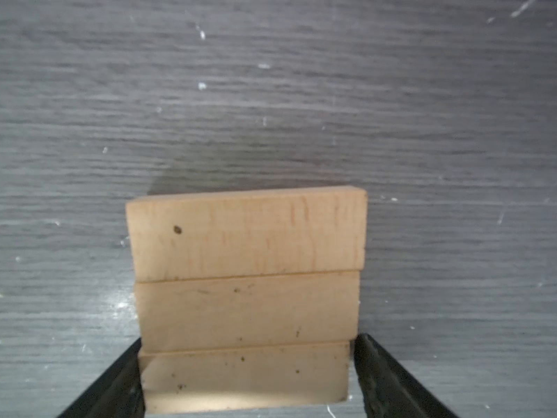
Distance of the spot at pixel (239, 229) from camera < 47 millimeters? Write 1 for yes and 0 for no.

0

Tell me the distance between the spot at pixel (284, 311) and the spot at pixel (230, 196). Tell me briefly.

Best guess: 40 millimeters.

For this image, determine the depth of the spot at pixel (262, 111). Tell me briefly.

80 millimeters from the camera.

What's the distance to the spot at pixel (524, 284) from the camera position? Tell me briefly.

Roughly 103 millimeters.

